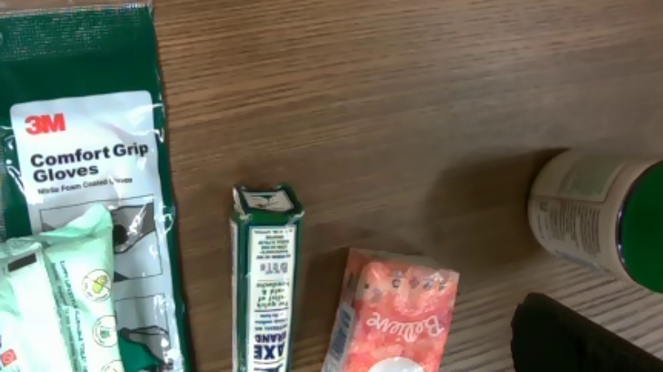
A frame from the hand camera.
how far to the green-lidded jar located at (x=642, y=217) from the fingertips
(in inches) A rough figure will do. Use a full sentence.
Distance from the claw tips to the green-lidded jar located at (x=642, y=217) is estimated at 9 inches.
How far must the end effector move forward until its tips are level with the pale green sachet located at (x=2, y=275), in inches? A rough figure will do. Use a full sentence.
The remaining forward travel before the fingers are even with the pale green sachet located at (x=2, y=275) is 3 inches.
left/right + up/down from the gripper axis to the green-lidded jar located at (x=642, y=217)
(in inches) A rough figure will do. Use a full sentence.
Aligning the claw with the green-lidded jar located at (x=642, y=217) in gripper coordinates takes 7 inches to the right and 2 inches down.
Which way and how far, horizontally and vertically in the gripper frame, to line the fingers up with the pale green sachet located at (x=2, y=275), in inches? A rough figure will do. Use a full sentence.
To line the gripper up with the pale green sachet located at (x=2, y=275) in its own frame, it should move 4 inches to the left and 2 inches down.
